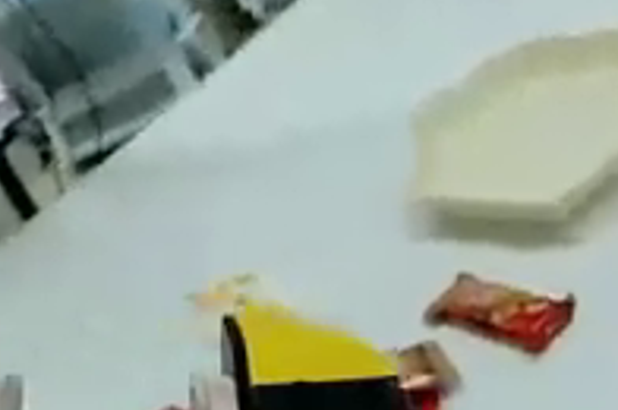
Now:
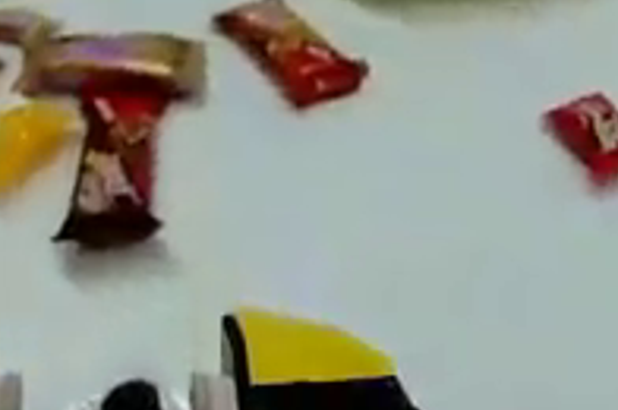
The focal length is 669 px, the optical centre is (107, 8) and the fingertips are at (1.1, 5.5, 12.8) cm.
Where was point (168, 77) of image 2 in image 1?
[430, 382]
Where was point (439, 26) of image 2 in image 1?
[603, 230]
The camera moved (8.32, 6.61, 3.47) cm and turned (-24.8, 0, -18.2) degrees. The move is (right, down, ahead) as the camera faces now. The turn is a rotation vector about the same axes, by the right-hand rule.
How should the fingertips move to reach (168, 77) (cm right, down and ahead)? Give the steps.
Match in image 1: (430, 382)
Lens distortion: too large to triangulate
Depth ≈ 27.5 cm
Right of the camera = (x - centre x) × depth / focal length = (168 - 107) × 27.5 / 669 = 2.5 cm
Down from the camera = (y - centre y) × depth / focal length = (77 - 8) × 27.5 / 669 = 2.8 cm
Offset = (right, down, depth) - fingertips = (2.5, 2.8, 27.5) - (1.1, 5.5, 12.8) = (1.4, -2.7, 14.7) cm
Between the fingers? no
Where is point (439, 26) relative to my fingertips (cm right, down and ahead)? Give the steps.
Match in image 1: (603, 230)
Lens distortion: too large to triangulate
Depth ≈ 28.6 cm
Right of the camera ≈ 15.6 cm
Down from the camera ≈ 0.9 cm
Offset = (right, down, depth) - fingertips = (15.6, 0.9, 28.6) - (1.1, 5.5, 12.8) = (14.5, -4.6, 15.8) cm
Between the fingers? no
